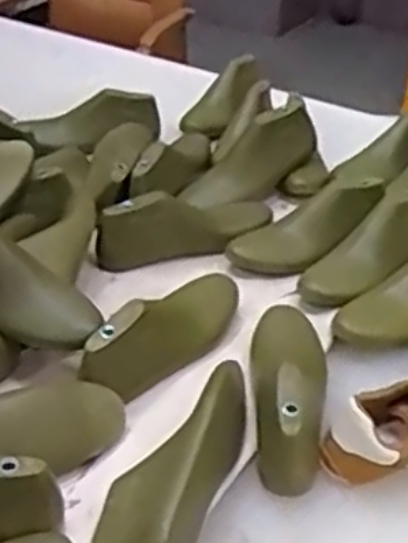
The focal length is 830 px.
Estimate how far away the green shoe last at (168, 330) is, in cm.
89.0
